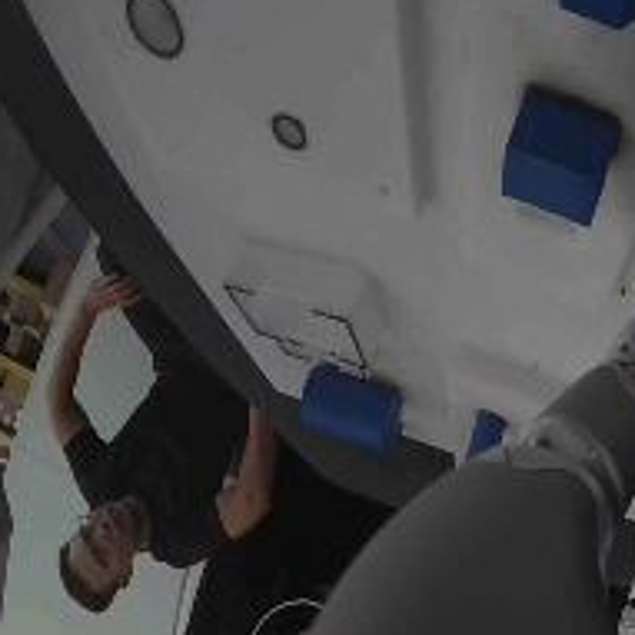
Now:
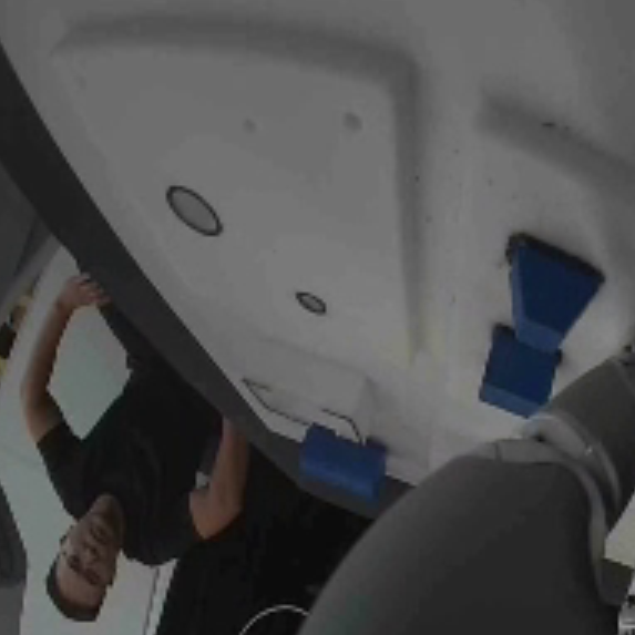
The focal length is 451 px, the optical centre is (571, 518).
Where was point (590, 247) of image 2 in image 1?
out of view
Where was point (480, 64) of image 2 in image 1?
out of view
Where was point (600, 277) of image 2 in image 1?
out of view
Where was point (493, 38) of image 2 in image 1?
out of view
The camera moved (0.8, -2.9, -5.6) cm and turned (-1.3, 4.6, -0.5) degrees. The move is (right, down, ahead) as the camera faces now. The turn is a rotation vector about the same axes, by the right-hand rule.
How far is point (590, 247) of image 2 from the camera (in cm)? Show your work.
Same point in image 1: out of view, so can't triangulate
Depth ≈ 9.8 cm
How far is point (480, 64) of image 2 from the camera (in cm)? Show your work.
Same point in image 1: out of view, so can't triangulate
Depth ≈ 7.2 cm
